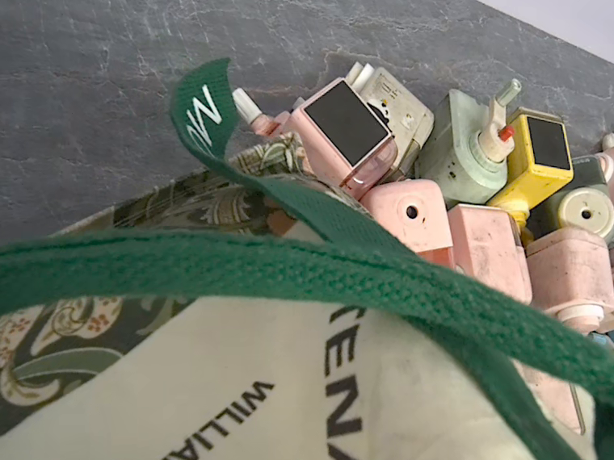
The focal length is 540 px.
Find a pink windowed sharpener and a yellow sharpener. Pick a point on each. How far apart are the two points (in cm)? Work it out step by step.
Pink windowed sharpener: pixel (485, 251), depth ≈ 38.1 cm
Yellow sharpener: pixel (540, 161), depth ≈ 42.1 cm
Difference across the image ≈ 8.5 cm
Depth difference = 42.1 - 38.1 = 4.0 cm
Straight-line distance = sqrt(difference across the image^2 + depth difference^2) = sqrt(8.5^2 + 4.0^2) = 9.4 cm
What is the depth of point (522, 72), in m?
0.617
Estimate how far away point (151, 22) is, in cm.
38.0
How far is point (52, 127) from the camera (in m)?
0.325
